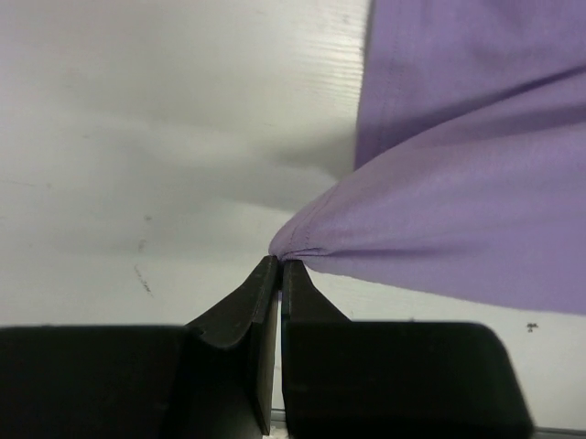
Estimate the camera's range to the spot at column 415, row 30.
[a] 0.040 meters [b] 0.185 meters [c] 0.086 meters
b
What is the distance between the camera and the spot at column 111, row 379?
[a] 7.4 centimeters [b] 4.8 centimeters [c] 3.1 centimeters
c
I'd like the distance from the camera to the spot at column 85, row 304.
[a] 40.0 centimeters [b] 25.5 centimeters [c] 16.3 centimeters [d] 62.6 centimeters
b
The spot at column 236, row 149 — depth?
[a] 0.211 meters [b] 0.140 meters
a
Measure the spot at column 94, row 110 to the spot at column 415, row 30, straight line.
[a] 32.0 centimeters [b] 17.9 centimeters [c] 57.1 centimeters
b
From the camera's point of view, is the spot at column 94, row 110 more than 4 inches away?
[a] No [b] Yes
b
